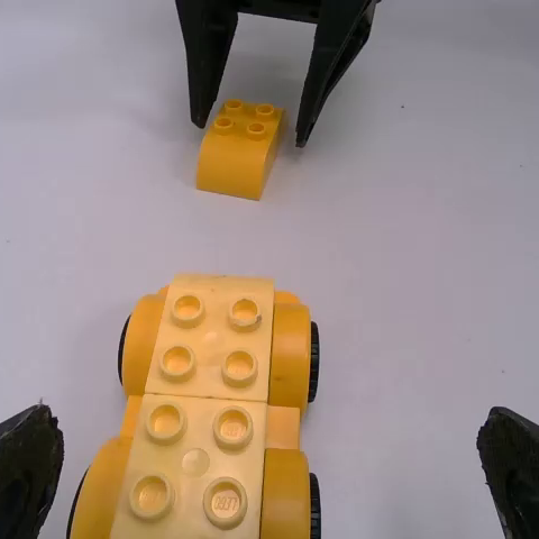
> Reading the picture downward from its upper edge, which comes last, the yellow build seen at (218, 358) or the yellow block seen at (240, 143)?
the yellow build
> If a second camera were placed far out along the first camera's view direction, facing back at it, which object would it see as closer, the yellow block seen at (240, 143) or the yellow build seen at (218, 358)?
the yellow block
